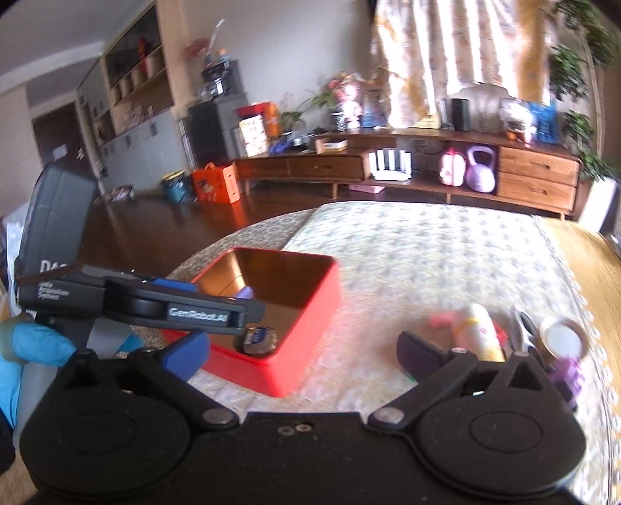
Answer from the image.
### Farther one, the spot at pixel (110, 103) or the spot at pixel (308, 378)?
the spot at pixel (110, 103)

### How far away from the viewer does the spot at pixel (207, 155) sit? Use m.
2.409 m

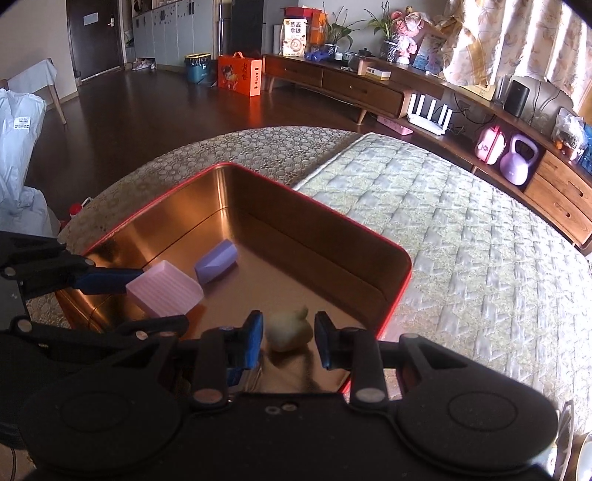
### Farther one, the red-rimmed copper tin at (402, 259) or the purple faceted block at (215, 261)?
the purple faceted block

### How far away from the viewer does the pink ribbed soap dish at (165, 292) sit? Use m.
0.174 m

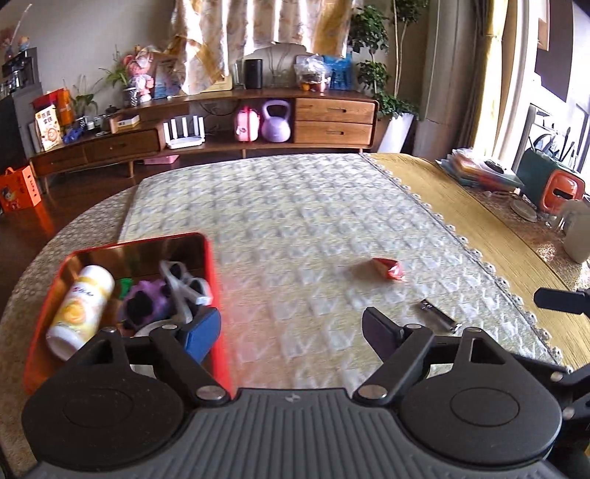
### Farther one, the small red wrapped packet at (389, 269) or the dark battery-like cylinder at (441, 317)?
the small red wrapped packet

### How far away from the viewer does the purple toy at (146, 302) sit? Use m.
0.216 m

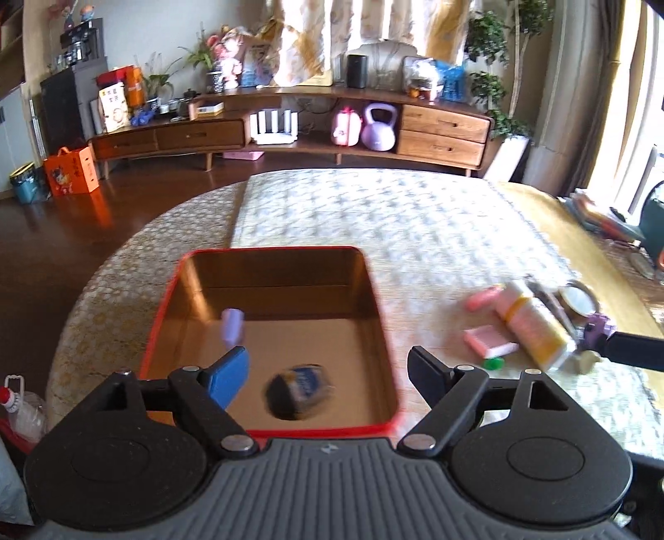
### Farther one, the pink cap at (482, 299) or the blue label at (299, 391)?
the pink cap

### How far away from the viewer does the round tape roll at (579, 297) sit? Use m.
0.325 m

